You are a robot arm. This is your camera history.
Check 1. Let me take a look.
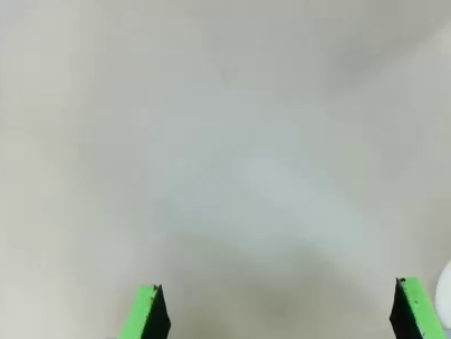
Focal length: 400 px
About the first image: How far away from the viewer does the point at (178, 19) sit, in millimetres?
Its depth is about 264 mm.
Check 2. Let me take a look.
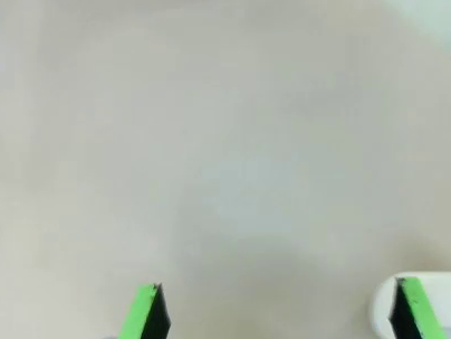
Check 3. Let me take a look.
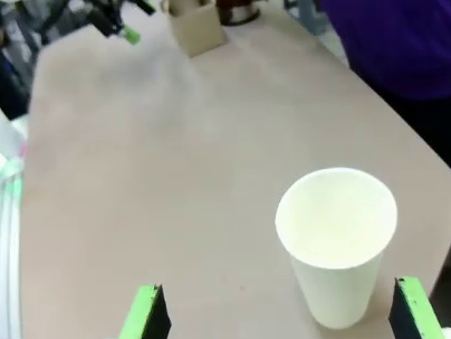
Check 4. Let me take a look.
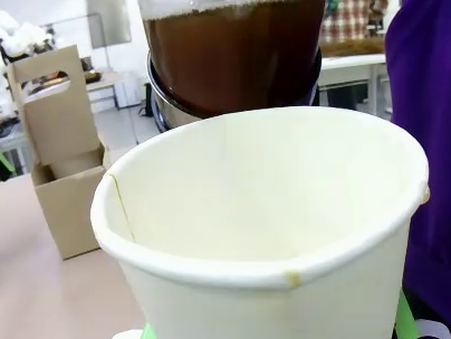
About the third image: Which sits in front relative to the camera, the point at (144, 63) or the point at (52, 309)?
It's the point at (52, 309).
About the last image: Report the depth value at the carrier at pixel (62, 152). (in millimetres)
497 mm.
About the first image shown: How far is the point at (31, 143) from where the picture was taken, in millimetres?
I'd say 248 mm.
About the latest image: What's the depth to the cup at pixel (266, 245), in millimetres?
The cup at pixel (266, 245) sits about 144 mm away.
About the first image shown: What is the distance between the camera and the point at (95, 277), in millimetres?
The point at (95, 277) sits about 237 mm away.
